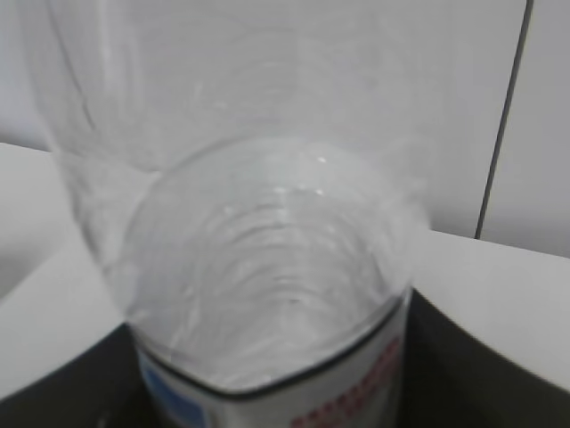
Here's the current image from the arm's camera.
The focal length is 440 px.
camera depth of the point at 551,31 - 249 mm.
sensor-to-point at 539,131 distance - 289 mm.
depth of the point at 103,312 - 331 mm.
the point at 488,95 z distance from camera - 286 mm.
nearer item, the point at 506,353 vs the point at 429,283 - The point at 506,353.
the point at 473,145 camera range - 313 mm.
